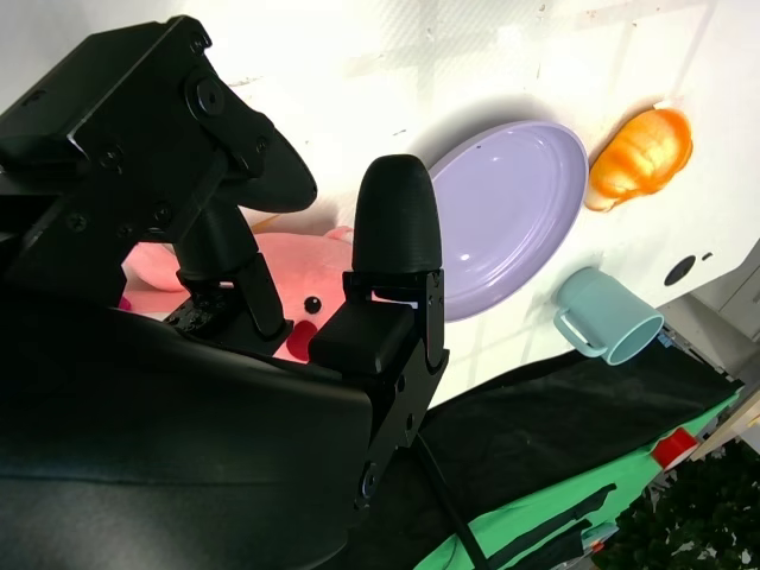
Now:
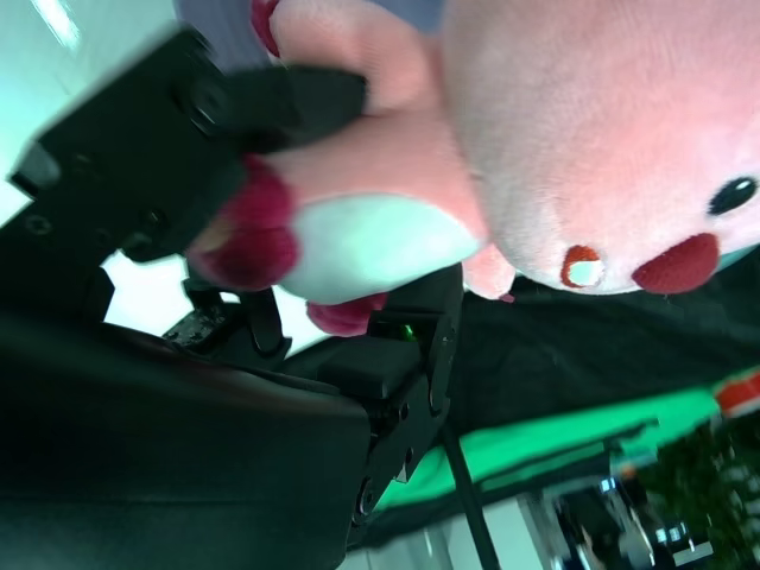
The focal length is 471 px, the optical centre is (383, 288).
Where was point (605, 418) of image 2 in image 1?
[576, 486]
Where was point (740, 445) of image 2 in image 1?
[680, 517]
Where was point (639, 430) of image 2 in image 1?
[602, 496]
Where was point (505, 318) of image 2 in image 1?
[481, 412]
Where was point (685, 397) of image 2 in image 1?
[631, 458]
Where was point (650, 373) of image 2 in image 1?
[601, 442]
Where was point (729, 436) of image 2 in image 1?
[669, 510]
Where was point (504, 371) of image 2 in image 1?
[490, 457]
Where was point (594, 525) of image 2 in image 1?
out of view
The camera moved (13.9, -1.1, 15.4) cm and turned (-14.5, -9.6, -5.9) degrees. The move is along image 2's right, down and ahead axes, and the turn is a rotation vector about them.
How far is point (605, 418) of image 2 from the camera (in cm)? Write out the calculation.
Same point in image 1: (576, 486)
Lens distortion: small
Without the rotation = (576, 486) rotated by (14.5, 9.6, 5.9) degrees = (640, 389)
Shift in x = 640 - 605 = 35 px
Pixels from centre = 640 - 383 = 257 px
Depth = (focal length * move right - pixels from centre * move ahead) / shift = (471 * 13.9 - 257 * 15.4) / 35 = (6546.9 - 3957.8) / 35 = 2589.1 / 35 = 74.0 cm
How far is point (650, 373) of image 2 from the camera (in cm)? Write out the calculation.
Same point in image 1: (601, 442)
Lens distortion: small
Without the rotation = (601, 442) rotated by (14.5, 9.6, 5.9) degrees = (677, 352)
Shift in x = 677 - 650 = 27 px
Pixels from centre = 677 - 383 = 294 px
Depth = (focal length * move right - pixels from centre * move ahead) / shift = (471 * 13.9 - 294 * 15.4) / 27 = (6546.9 - 4527.6) / 27 = 2019.3 / 27 = 74.8 cm
